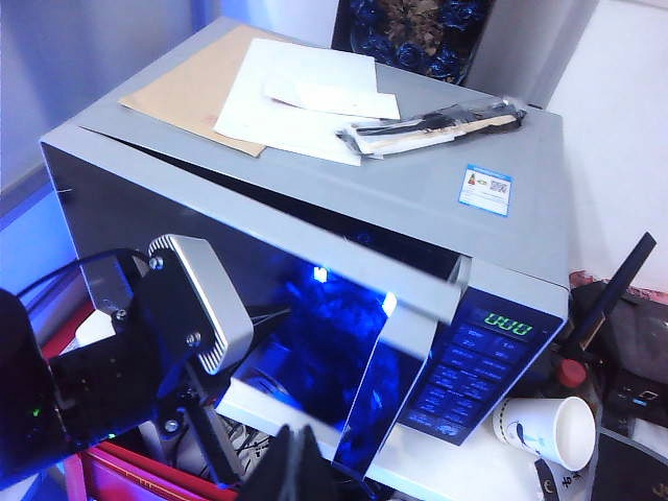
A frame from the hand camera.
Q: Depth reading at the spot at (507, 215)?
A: 0.418 metres.
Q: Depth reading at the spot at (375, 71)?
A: 0.559 metres.
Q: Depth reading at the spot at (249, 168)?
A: 0.406 metres.
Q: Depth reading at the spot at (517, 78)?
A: 0.814 metres.
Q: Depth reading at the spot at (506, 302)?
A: 0.358 metres.
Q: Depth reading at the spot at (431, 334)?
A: 0.327 metres.
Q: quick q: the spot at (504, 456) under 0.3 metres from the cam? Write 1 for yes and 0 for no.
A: 0
